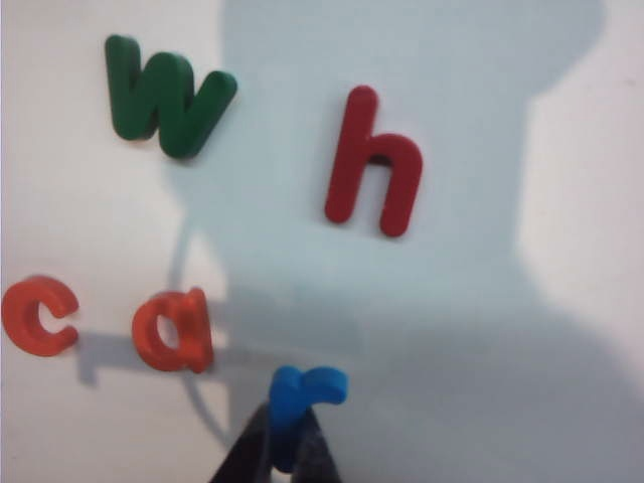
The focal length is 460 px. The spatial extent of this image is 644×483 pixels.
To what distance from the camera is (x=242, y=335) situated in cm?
12.9

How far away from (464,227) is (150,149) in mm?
83

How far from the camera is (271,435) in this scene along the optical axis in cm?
9.7

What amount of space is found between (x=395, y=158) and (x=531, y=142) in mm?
30

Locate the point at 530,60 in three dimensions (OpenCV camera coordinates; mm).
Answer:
(44, -39, 99)

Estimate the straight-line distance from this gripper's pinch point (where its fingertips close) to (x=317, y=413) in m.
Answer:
0.04

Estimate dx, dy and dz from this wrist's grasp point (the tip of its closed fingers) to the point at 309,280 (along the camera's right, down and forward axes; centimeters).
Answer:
(0.4, -2.6, 2.6)

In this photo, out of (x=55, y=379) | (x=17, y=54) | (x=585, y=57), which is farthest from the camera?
(x=55, y=379)

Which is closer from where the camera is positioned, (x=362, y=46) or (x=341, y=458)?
(x=362, y=46)

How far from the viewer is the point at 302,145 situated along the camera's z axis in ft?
0.37

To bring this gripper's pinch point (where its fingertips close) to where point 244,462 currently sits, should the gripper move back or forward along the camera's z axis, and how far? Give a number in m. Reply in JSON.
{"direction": "back", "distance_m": 0.017}

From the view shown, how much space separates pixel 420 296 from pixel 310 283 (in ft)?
0.09

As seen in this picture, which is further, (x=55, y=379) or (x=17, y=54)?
(x=55, y=379)

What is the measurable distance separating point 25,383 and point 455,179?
0.15 metres

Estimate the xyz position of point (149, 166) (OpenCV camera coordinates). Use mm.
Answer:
(-48, -20, 122)

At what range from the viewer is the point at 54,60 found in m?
0.12

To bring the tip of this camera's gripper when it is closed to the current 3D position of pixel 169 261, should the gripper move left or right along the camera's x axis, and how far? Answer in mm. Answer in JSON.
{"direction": "left", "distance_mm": 35}

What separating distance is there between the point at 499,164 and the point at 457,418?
0.07 metres

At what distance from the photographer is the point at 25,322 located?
0.451ft

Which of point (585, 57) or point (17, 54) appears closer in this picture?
point (585, 57)

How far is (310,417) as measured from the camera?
3.50 inches

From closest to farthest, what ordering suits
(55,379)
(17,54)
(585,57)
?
(585,57) < (17,54) < (55,379)

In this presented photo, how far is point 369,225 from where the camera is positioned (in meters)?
0.12

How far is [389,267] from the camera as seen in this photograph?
11.6 cm

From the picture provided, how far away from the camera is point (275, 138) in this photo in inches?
4.49

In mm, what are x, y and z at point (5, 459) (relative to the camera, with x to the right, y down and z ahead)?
(-113, 77, 159)
